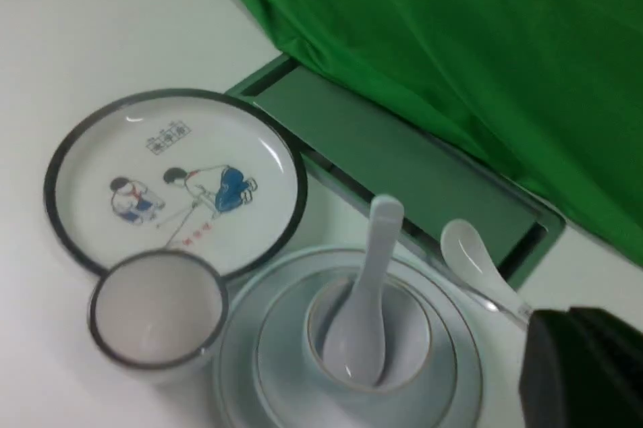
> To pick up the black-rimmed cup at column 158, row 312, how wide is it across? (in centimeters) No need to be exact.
7 centimeters.
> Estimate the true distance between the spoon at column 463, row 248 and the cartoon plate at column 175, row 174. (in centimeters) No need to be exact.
23 centimeters.
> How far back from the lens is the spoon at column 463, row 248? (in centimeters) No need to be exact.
46 centimeters.
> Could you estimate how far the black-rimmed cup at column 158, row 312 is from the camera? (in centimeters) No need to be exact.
36 centimeters.
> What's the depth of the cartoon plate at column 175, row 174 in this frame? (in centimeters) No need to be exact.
47 centimeters.
